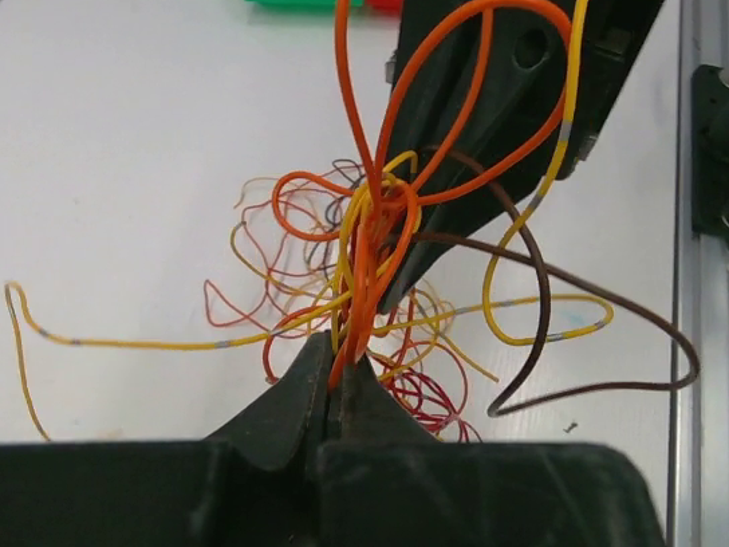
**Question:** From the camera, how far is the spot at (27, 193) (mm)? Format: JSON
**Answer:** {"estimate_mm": 445}

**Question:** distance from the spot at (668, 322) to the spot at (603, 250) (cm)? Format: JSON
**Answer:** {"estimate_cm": 7.7}

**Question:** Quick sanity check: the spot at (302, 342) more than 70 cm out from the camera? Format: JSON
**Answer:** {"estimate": false}

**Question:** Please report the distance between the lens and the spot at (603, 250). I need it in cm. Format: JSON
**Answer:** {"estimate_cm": 44.9}

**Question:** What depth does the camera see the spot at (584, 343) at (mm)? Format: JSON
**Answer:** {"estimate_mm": 411}

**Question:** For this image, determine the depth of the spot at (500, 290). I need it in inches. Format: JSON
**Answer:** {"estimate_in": 16.8}

